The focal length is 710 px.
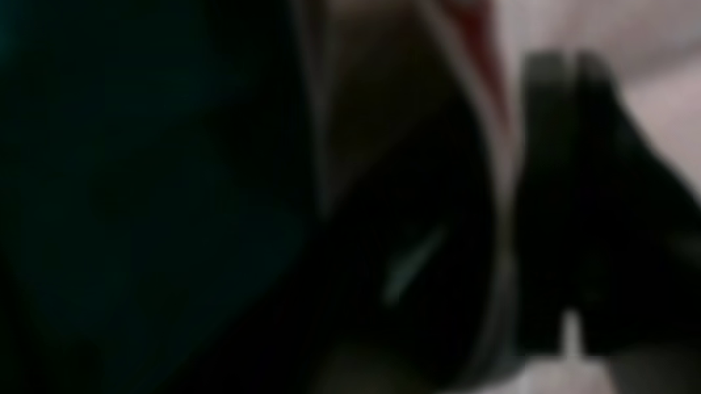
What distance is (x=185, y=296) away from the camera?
0.13 meters

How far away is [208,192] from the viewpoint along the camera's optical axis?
0.12 m

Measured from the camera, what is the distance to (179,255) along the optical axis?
12.3 centimetres

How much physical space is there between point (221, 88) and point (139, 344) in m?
0.04

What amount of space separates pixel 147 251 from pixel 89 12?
1.44 inches

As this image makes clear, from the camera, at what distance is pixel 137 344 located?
0.13 metres

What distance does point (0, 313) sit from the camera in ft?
0.38

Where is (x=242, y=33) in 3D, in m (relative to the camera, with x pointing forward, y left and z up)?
(0.113, 0.015, 0.025)

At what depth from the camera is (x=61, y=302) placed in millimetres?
119

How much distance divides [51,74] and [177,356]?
0.164 feet

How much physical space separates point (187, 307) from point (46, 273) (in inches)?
0.82

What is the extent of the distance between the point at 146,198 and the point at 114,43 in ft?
0.08

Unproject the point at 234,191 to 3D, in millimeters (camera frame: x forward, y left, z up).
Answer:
(122, 17, 1)

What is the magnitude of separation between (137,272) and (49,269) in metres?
0.01

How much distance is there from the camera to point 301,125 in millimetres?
122

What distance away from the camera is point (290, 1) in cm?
11.3

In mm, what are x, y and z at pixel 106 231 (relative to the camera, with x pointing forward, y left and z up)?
(117, 34, -5)

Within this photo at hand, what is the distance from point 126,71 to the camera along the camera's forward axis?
0.11 meters
